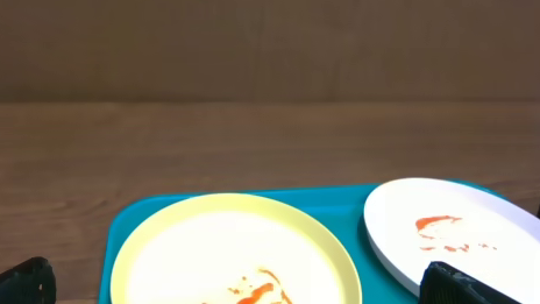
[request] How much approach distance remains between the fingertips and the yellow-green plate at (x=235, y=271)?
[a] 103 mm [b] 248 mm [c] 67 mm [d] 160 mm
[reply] [d]
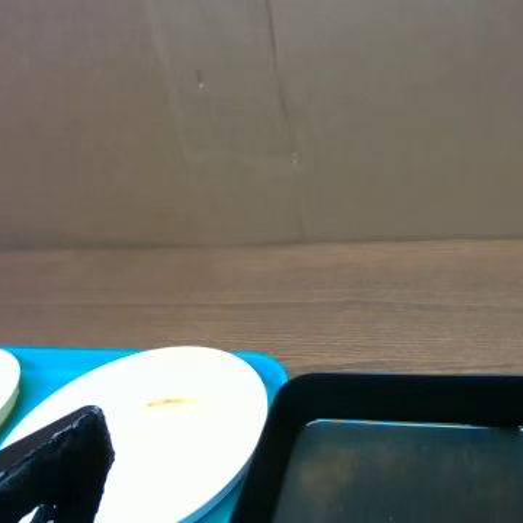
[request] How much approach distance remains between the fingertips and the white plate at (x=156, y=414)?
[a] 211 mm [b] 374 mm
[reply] [a]
